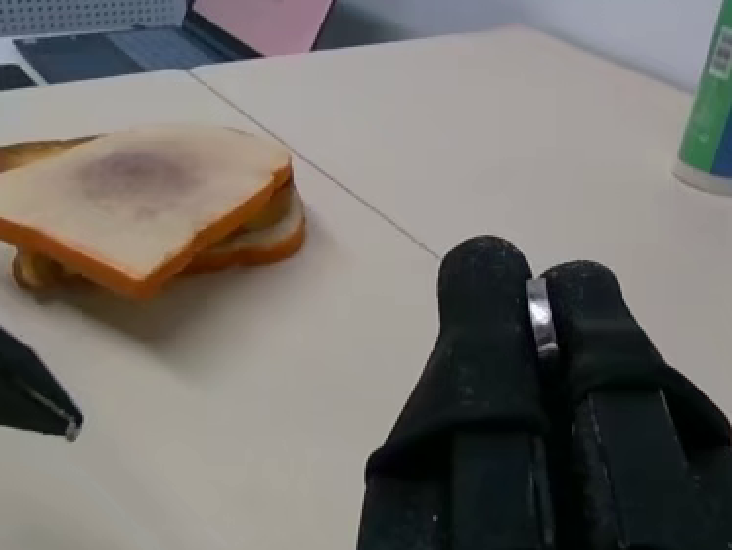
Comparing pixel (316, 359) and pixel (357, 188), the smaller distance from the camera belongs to pixel (316, 359).
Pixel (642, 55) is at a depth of 73.0 cm.
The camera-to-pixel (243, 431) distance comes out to 30.0 cm.
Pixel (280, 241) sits 39.8 cm from the camera.
